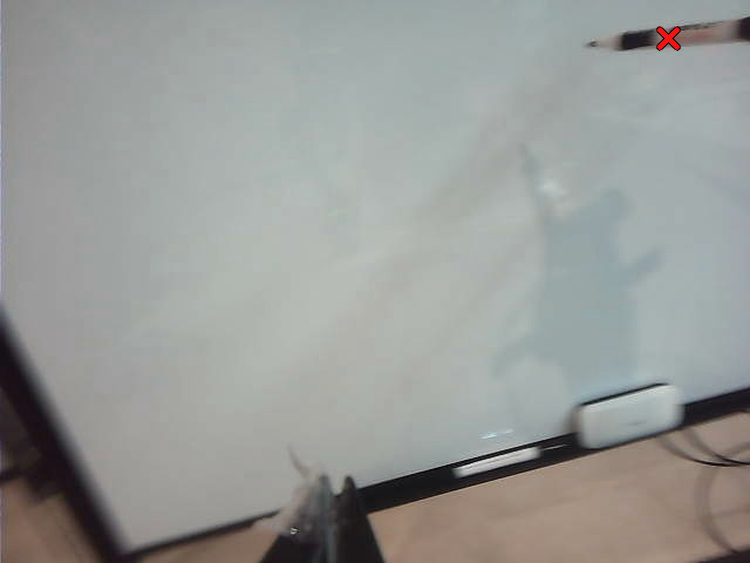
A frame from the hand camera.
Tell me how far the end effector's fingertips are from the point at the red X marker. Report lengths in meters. 0.405
